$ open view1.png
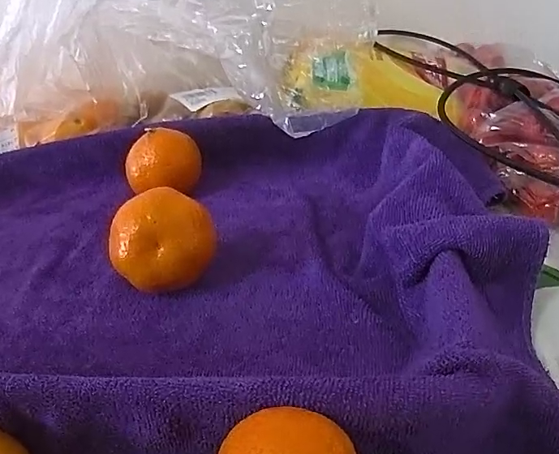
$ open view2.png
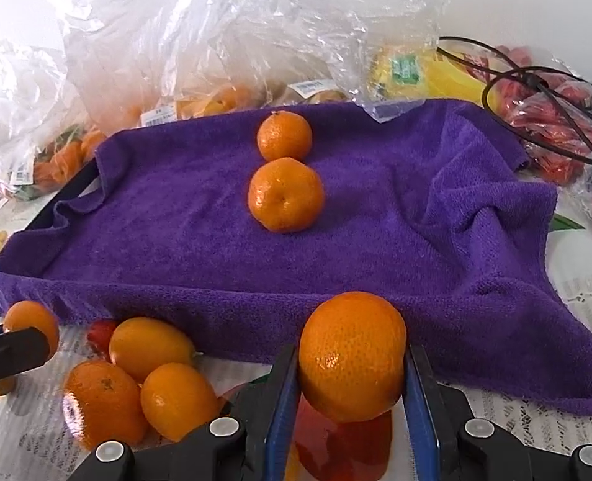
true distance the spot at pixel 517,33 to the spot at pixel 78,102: 45.7 cm.
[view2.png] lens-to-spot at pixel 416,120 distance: 27.4 cm.
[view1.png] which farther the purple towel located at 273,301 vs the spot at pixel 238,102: The spot at pixel 238,102.
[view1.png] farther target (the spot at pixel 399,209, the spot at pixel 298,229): The spot at pixel 298,229.
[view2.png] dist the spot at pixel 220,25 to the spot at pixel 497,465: 32.5 cm.
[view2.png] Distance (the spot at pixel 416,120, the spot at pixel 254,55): 15.0 cm.
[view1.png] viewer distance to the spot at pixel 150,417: 12.2 cm.
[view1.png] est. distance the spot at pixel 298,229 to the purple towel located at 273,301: 4.8 cm.
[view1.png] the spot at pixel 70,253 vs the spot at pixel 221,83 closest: The spot at pixel 70,253.
